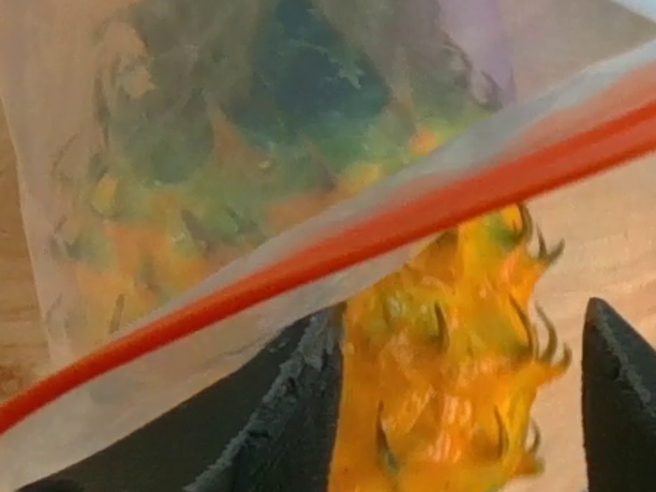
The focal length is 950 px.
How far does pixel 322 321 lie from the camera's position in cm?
13.8

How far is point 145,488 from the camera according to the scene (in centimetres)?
8.1

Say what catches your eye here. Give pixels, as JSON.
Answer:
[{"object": "pineapple", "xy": [438, 388]}]

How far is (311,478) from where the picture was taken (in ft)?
0.40

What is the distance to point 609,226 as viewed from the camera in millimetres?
386

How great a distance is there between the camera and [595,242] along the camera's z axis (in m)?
0.38

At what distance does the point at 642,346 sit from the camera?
12.0 centimetres

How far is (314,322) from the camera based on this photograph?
0.14 m
